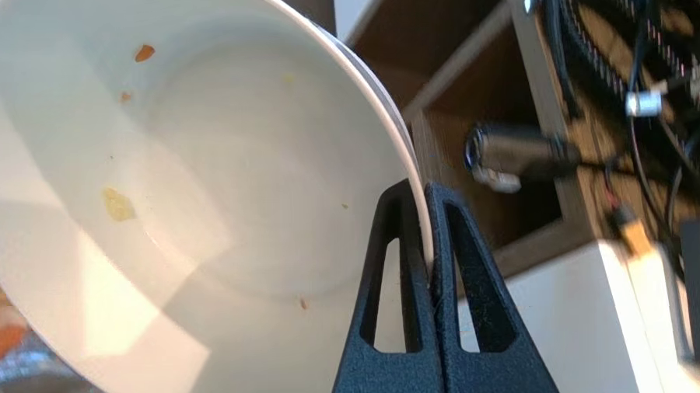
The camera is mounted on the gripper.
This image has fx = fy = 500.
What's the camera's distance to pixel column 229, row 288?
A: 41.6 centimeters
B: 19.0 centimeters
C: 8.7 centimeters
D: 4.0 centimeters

B

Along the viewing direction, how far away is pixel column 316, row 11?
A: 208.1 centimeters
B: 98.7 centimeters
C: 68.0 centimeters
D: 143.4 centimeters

B

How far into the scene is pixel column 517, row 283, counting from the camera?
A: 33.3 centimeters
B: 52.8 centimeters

A

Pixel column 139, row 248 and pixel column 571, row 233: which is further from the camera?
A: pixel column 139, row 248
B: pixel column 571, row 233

B

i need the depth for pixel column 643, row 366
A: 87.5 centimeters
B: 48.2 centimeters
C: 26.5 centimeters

C

